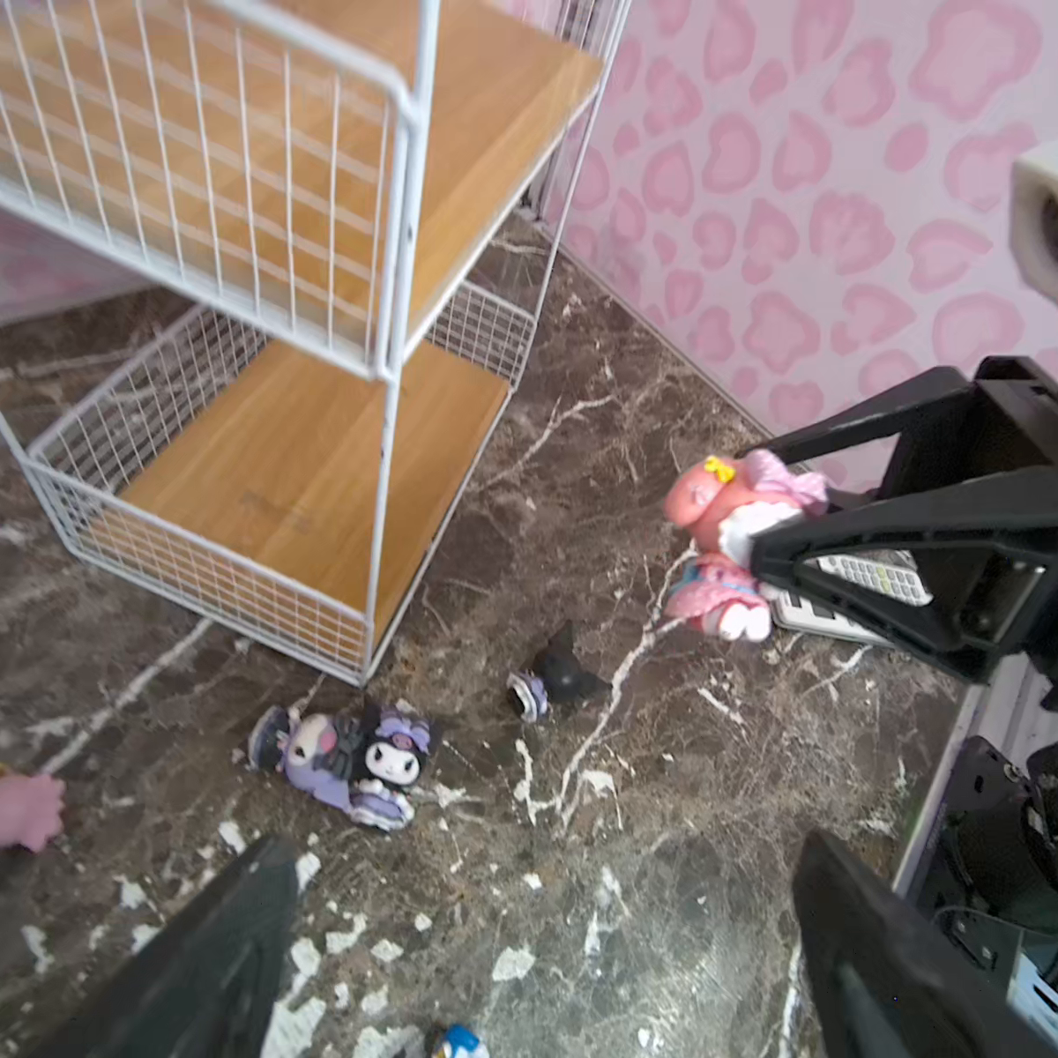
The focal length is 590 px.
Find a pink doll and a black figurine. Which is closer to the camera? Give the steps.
Pink doll: at (730, 497), depth: about 19.5 cm
Black figurine: at (554, 677), depth: about 38.7 cm
Compare the depths: 19.5 < 38.7
Answer: pink doll
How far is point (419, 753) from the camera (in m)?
0.339
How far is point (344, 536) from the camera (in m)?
0.415
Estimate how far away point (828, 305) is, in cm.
64.1
